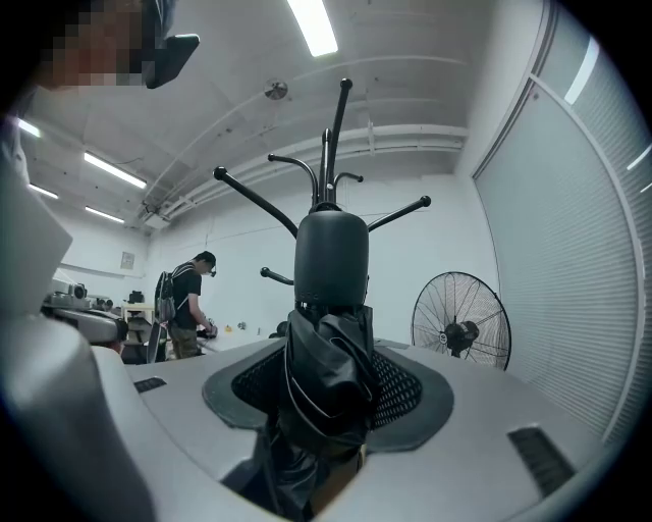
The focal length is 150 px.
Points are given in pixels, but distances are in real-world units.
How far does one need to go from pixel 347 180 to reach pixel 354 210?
42.7 centimetres

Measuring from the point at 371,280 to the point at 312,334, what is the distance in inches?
54.88

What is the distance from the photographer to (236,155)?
6.089ft

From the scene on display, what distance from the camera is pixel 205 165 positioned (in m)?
1.91

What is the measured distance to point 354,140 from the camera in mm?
1236

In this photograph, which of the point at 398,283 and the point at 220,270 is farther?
the point at 220,270

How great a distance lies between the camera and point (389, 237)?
1.44m

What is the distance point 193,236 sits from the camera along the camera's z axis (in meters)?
2.46

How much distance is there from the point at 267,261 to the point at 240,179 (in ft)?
3.67

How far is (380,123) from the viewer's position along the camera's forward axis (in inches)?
58.75

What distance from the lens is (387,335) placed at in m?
1.25

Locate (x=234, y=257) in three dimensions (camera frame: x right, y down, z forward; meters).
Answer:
(-1.305, -0.059, 1.957)

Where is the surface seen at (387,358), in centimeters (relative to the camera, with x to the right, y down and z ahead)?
(3.5, 5.7, 7.8)

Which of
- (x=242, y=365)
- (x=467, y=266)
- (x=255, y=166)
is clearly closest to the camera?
(x=242, y=365)

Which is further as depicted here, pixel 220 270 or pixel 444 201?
pixel 220 270

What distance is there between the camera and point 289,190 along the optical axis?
1.90 m

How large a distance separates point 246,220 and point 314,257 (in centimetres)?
235.4
